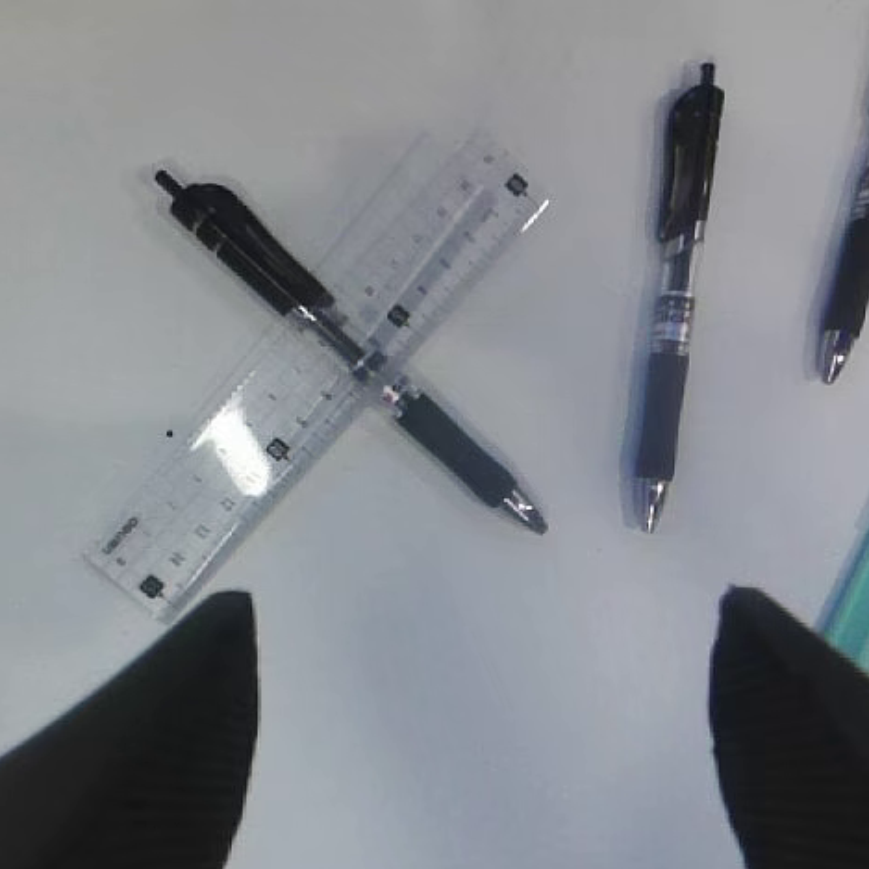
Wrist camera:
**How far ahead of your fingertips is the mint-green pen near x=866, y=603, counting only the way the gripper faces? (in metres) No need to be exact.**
The along-axis distance from the fingertips to the mint-green pen near x=866, y=603 works out to 0.14 metres.

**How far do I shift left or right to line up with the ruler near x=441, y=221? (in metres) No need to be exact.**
To line the gripper up with the ruler near x=441, y=221, it needs to move 0.01 metres left.

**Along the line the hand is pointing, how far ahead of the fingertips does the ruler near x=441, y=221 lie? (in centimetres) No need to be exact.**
Along where the gripper points, the separation between its tips and the ruler near x=441, y=221 is 17 centimetres.

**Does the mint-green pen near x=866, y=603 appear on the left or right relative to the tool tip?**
Aligning the TCP with the mint-green pen near x=866, y=603 requires a shift to the right.

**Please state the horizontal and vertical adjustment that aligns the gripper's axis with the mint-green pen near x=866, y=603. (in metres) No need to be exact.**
The in-plane displacement from the gripper axis to the mint-green pen near x=866, y=603 amounts to 0.12 metres right and 0.08 metres down.

